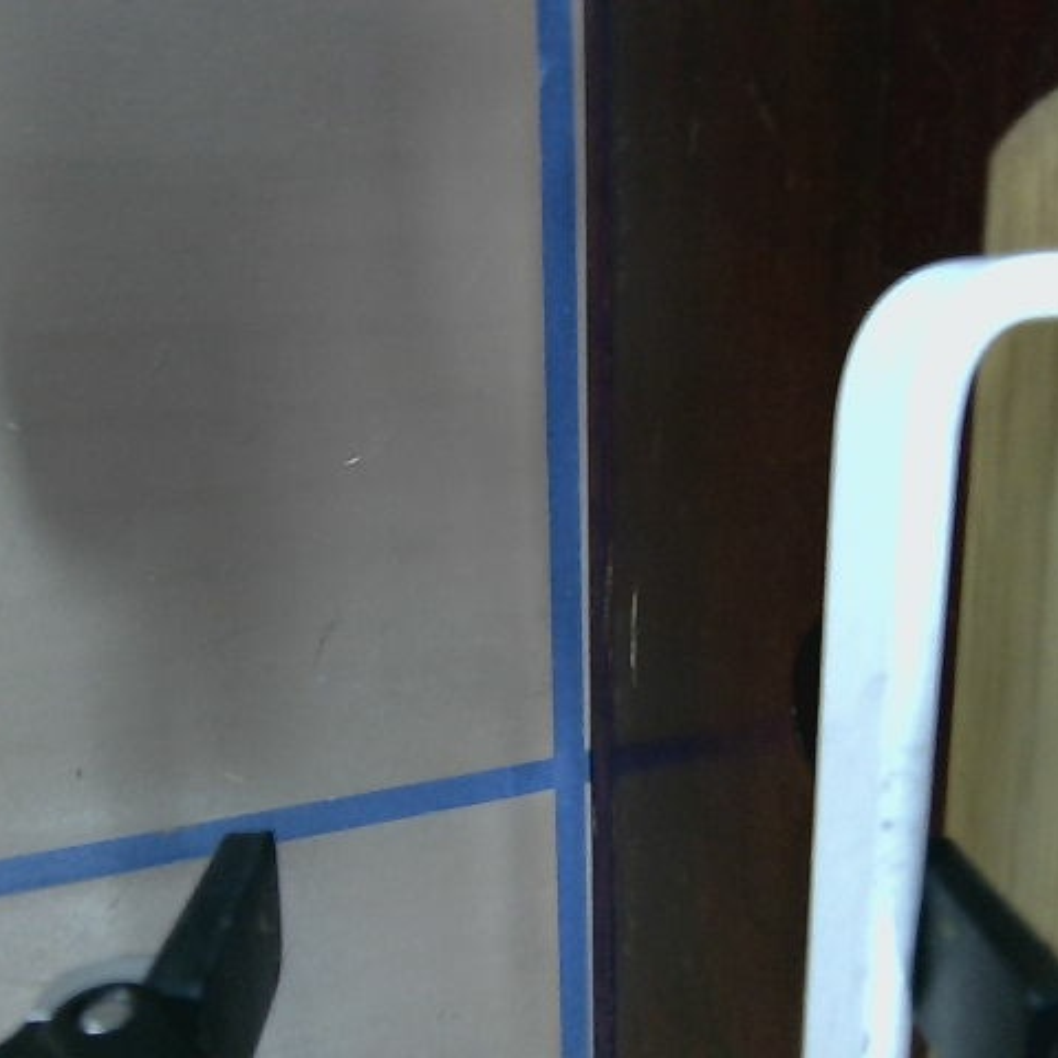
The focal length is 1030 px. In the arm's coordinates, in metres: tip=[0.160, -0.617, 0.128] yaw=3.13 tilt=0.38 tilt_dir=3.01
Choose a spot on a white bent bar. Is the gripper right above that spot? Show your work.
White bent bar: at (920, 347)
Where the gripper would land: (368, 566)
Gap right in the image ≈ 0.025 m
Gap up in the image ≈ 0.066 m
Image right, in the arm's axes = (cos(yaw), sin(yaw)) = (cos(3.13), sin(3.13)) = (-1.000, 0.012)
Image up, in the arm's axes = (-sin(yaw), cos(yaw)) = (-0.012, -1.000)
Move = gap right · image right + gap up · image up = 0.025 · (-1.000, 0.012) + 0.066 · (-0.012, -1.000) = (-0.026, -0.066) m
Goal = tip + move = (0.160, -0.617) + (-0.026, -0.066) = (0.134, -0.683) m
Distance to move = √((-0.026)² + (-0.066)²) = 0.071 m
Lined up (within 0.02 m)? 0.071 ≥ 0.02, so no
